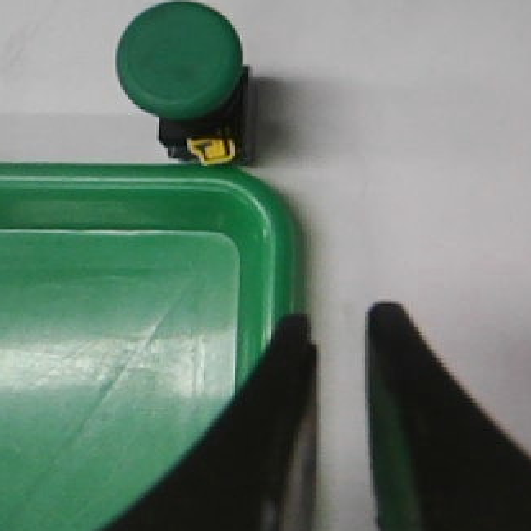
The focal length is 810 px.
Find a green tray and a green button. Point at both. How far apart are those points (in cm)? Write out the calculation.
Green tray: pixel (33, 332), depth ≈ 30.0 cm
Green button: pixel (180, 55), depth ≈ 24.6 cm
Offset in the image plane ≈ 11.5 cm
Depth offset = 30.0 − 24.6 = 5.4 cm
Distance = √(offset in the image plane² + depth offset²) = √(11.5² + 5.4²) = 12.7 cm
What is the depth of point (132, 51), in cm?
24.7
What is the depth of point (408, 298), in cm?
30.2
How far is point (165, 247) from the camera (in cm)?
30.8
